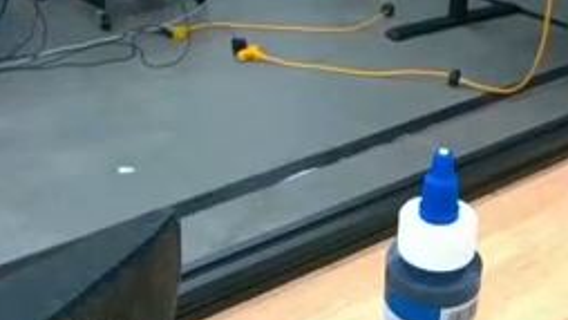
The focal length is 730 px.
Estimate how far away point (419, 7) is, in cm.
325.1
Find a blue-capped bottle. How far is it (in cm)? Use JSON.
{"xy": [432, 260], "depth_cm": 24.4}
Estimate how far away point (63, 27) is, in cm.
288.3
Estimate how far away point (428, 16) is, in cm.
316.9
